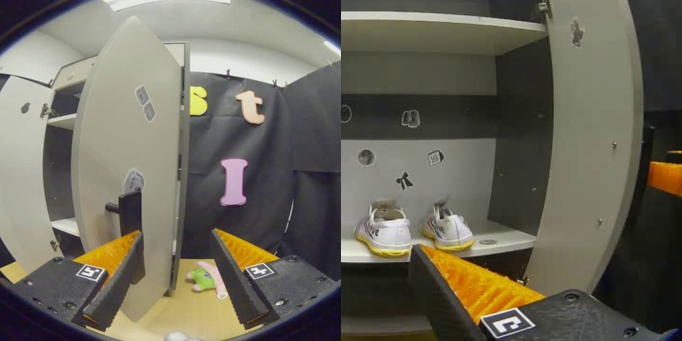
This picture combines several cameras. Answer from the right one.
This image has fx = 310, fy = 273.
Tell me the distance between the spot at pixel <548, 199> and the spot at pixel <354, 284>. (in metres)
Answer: Estimated: 0.476 metres.
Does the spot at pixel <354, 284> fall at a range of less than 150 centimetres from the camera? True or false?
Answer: True.
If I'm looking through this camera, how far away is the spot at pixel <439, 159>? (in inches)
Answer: Close to 28.0 inches.
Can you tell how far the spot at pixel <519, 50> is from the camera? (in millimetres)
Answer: About 638 millimetres.
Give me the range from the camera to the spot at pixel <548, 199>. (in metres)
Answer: It's roughly 0.569 metres from the lens.
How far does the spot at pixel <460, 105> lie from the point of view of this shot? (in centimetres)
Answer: The spot at pixel <460, 105> sits about 70.8 centimetres away.
